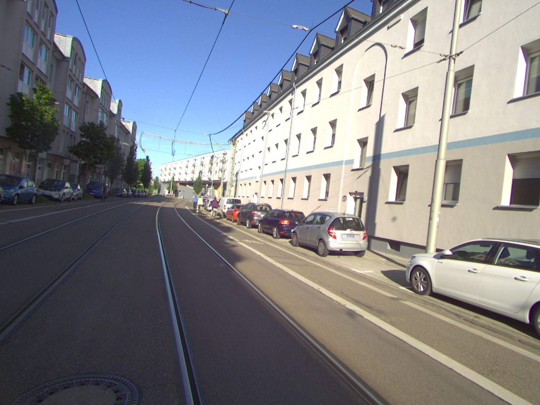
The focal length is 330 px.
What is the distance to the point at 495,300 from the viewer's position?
5639 mm

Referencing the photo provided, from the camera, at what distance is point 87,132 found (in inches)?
1441

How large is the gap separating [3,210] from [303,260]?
13.8 m

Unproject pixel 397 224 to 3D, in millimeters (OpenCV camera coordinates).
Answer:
(5282, 873, 13459)

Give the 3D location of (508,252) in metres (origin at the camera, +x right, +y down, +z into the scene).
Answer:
(4.32, 0.86, 5.76)

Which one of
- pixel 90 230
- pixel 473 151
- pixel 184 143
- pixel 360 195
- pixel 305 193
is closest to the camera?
pixel 473 151

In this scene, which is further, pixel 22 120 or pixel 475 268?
pixel 22 120

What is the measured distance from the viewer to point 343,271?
9.62 m

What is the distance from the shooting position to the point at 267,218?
18390mm

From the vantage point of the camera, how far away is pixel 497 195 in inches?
374

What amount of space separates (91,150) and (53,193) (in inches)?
516

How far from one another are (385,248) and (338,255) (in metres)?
3.01

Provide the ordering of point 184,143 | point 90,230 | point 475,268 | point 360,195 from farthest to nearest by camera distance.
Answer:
point 184,143 > point 360,195 > point 90,230 > point 475,268

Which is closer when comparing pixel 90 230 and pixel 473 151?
pixel 473 151

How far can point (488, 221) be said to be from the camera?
9670 millimetres

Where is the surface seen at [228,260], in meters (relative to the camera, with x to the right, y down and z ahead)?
(-1.05, 1.44, 8.57)

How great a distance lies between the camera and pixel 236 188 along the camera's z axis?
152 ft

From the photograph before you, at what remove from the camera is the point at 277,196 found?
27.5 m

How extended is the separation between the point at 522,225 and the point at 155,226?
13599mm

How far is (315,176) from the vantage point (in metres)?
21.1

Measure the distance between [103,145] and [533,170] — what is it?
38812mm

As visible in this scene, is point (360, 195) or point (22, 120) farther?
point (22, 120)

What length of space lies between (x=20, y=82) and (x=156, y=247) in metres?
23.0
